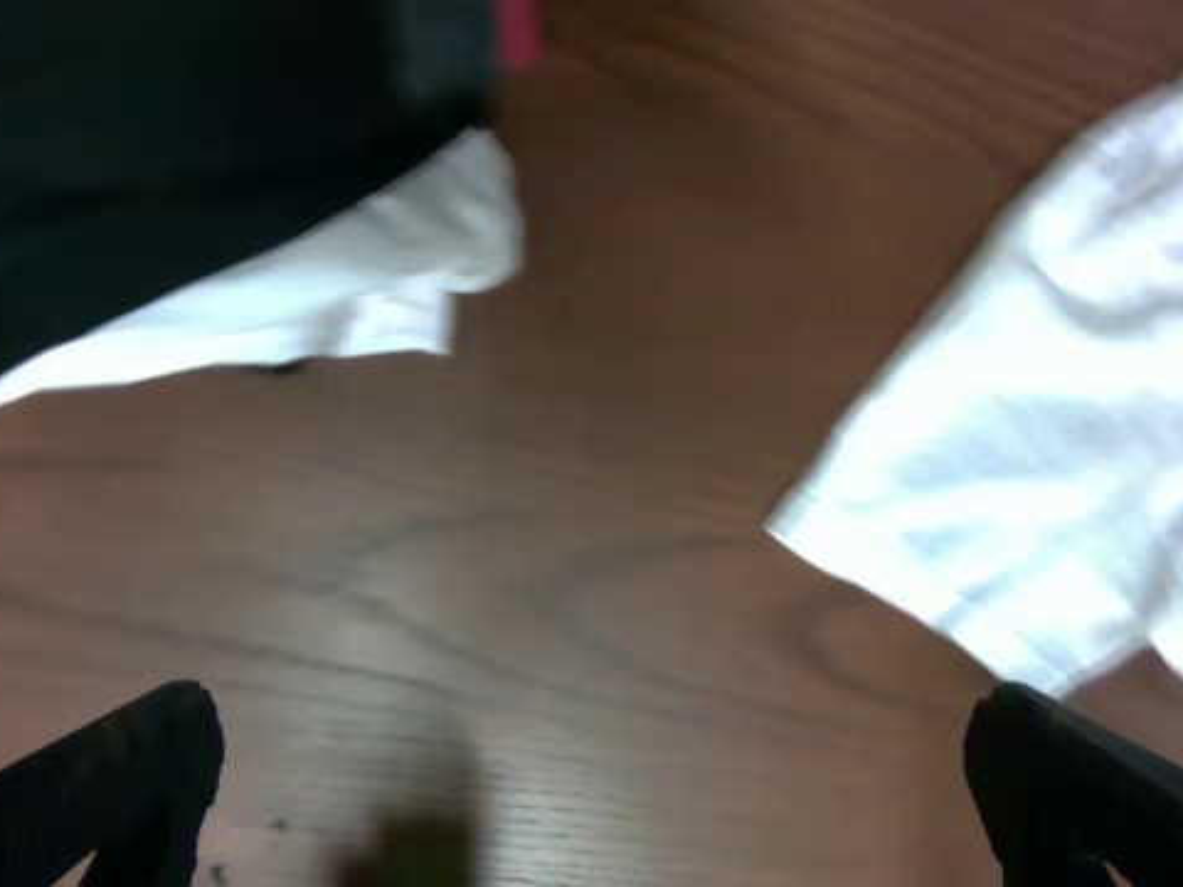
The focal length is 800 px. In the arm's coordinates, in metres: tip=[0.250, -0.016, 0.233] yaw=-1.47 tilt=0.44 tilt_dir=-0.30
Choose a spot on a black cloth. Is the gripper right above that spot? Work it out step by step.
Black cloth: pixel (70, 149)
Going straight down, the gripper lands at: (489, 492)
Gap right in the image ~ -0.112 m
Gap up in the image ~ 0.102 m
Image right, in the arm's axes = (cos(yaw), sin(yaw)) = (cos(-1.47), sin(-1.47)) = (0.101, -0.995)
Image up, in the arm's axes = (-sin(yaw), cos(yaw)) = (0.995, 0.101)
Move = gap right * image right + gap up * image up = -0.112 * (0.101, -0.995) + 0.102 * (0.995, 0.101) = (0.090, 0.122) m
Goal = tip + move = (0.250, -0.016) + (0.090, 0.122) = (0.340, 0.106) m
Length of the move = sqrt(0.090**2 + 0.122**2) = 0.152 m
Lined up (within 0.02 m)? 0.152 >= 0.02, so no
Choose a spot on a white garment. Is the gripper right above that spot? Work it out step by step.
White garment: pixel (1068, 491)
Going straight down, the gripper lands at: (489, 492)
Gap right in the image ~ 0.274 m
Gap up in the image ~ -0.002 m
Image right, in the arm's axes = (cos(yaw), sin(yaw)) = (cos(-1.47), sin(-1.47)) = (0.101, -0.995)
Image up, in the arm's axes = (-sin(yaw), cos(yaw)) = (0.995, 0.101)
Move = gap right * image right + gap up * image up = 0.274 * (0.101, -0.995) + (-0.002) * (0.995, 0.101) = (0.026, -0.273) m
Goal = tip + move = (0.250, -0.016) + (0.026, -0.273) = (0.276, -0.289) m
Length of the move = sqrt(0.026**2 + (-0.273)**2) = 0.274 m
Lined up (within 0.02 m)? 0.274 >= 0.02, so no
